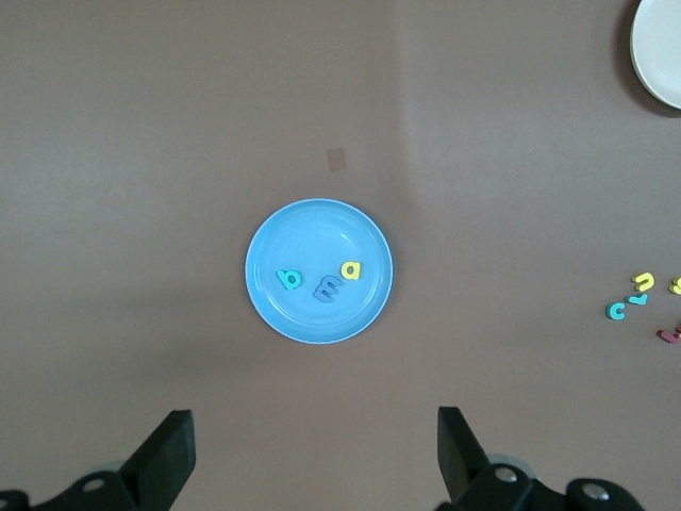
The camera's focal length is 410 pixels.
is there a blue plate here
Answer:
Yes
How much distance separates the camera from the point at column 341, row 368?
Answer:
It's about 59.4 cm away.
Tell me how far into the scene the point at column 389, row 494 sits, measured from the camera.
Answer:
It's about 61.8 cm away.
